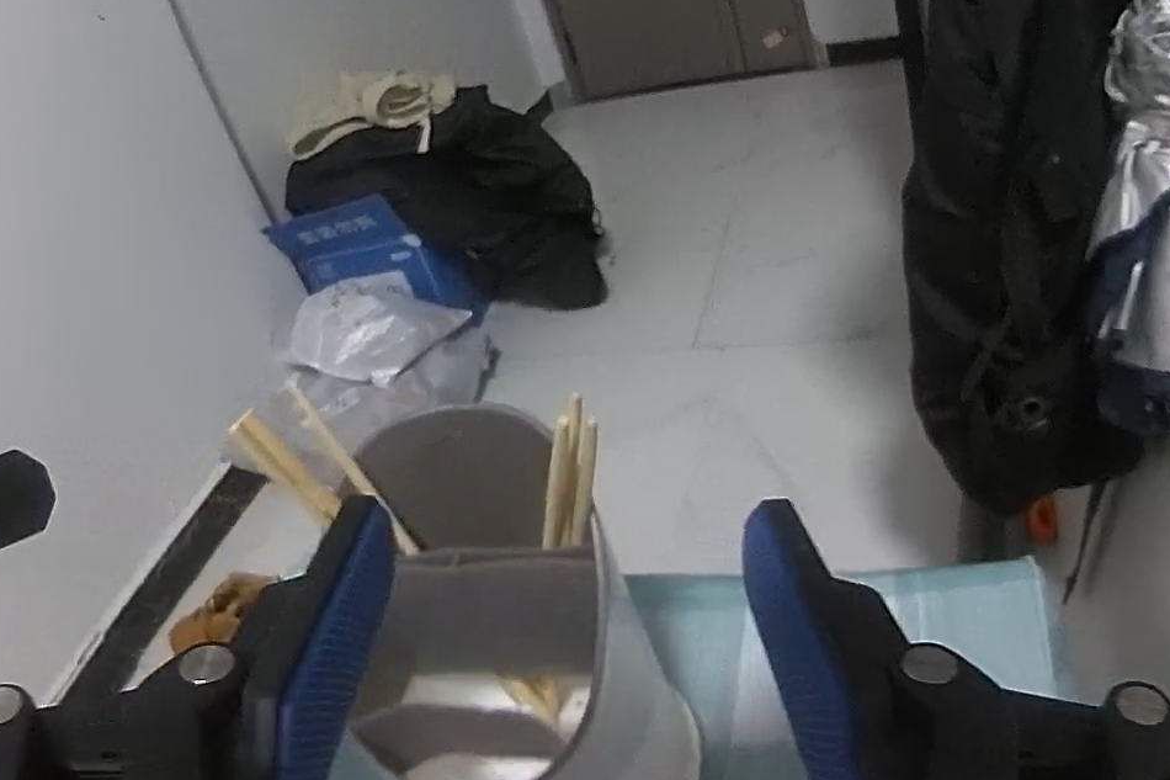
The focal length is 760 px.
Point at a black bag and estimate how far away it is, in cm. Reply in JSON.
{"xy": [494, 192], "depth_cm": 134.4}
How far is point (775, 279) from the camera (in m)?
1.36
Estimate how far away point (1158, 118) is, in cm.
26.9
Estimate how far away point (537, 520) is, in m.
0.25
